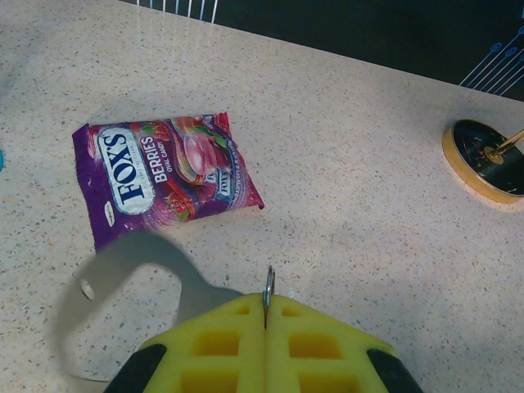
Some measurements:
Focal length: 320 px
How wide should I open the fingers to get around the snack packet?
A. 16 cm
B. 27 cm
A. 16 cm
Let me know the depth of the snack packet.
A. 48 cm
B. 78 cm
C. 30 cm
D. 18 cm
C. 30 cm
